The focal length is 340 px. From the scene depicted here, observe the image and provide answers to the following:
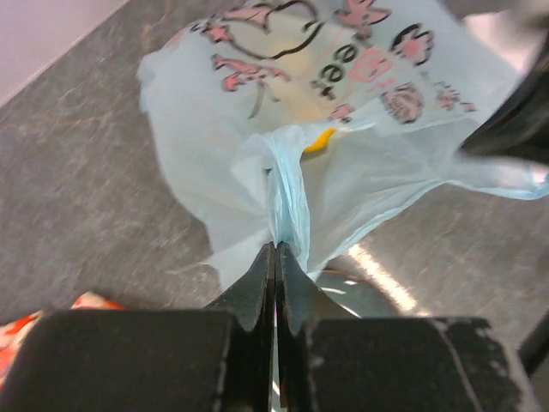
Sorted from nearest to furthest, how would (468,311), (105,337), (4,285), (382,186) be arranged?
1. (105,337)
2. (382,186)
3. (4,285)
4. (468,311)

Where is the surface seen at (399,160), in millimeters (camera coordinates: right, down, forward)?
(130, -51, 366)

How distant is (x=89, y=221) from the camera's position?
1.364ft

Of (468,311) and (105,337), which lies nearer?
(105,337)

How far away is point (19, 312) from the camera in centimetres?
39.9

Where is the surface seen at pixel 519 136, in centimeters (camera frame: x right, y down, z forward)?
(14.2, -4.2, 19.7)

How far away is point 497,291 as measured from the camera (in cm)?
45.7

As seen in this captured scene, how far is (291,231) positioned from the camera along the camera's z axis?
14.2 cm

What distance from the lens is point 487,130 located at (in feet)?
0.732

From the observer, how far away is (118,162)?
1.396 ft

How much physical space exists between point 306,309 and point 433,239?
42.9 cm

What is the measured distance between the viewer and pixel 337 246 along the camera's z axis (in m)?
0.312

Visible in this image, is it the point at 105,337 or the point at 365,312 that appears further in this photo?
the point at 365,312

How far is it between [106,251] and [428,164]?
394 millimetres

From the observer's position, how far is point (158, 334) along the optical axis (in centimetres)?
3.3

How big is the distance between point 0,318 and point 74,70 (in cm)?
31.7

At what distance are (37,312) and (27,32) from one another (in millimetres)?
326
